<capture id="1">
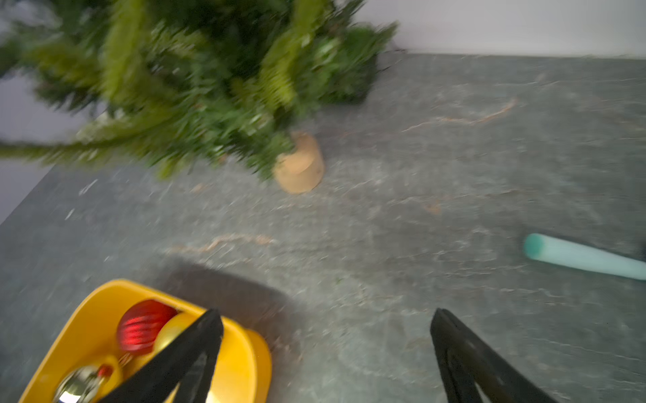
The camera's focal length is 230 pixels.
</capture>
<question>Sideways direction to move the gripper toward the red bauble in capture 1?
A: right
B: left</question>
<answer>B</answer>
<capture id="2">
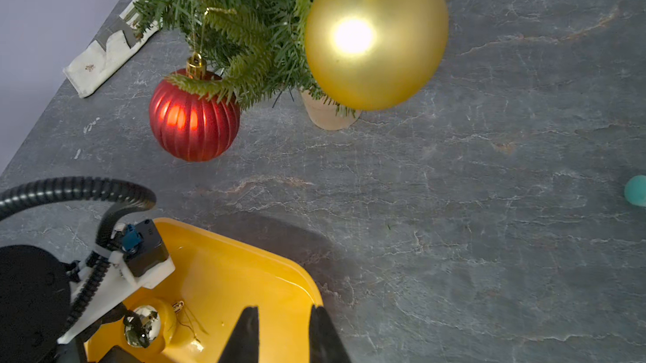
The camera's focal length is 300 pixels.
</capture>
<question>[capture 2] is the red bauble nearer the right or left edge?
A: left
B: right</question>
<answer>A</answer>
